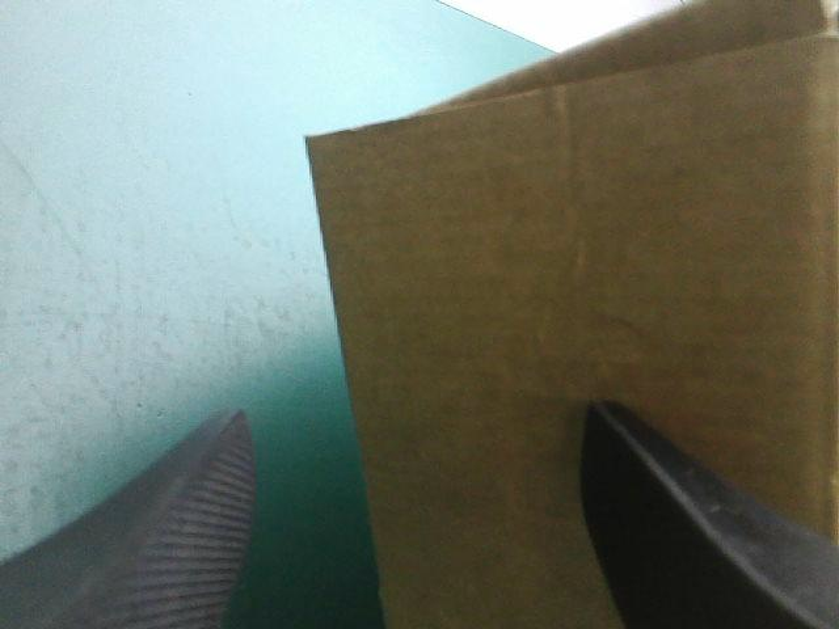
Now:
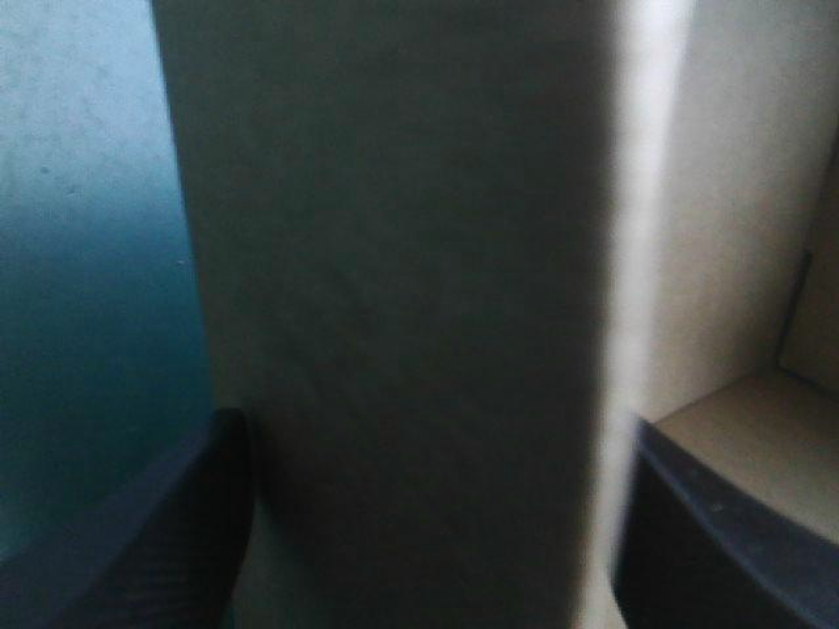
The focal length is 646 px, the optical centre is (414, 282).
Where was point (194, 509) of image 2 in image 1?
on the gripper
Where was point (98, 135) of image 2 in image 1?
[170, 366]
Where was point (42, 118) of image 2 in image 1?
[130, 367]
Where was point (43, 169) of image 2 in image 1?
[139, 404]
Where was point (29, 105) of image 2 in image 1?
[119, 361]
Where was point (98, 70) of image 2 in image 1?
[160, 319]
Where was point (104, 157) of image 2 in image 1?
[178, 381]
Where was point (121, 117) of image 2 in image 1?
[183, 347]
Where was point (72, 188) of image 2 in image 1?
[161, 410]
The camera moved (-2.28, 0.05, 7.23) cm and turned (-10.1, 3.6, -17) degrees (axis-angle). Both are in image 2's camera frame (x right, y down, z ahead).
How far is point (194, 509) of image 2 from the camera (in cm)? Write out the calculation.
Same point in image 1: it moves with the camera, so can't triangulate
Depth ≈ 9.2 cm
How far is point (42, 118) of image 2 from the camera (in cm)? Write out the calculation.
Same point in image 1: (130, 367)
Lens distortion: small
Corrected for the turn = (130, 367) rotated by (10.1, -3.6, 17) degrees = (83, 159)
Disparity in x = 83 − 42 = 41 px
Pixels from centre = 83 − 414 = -331 px
Depth = (focal length × move right − pixels from centre × move ahead) ÷ disparity = (646 × (-2.28) − (-331) × 7.23) ÷ 41 = (-1472.88 − (-2393.13)) ÷ 41 = 920.25 ÷ 41 = 22.4 cm
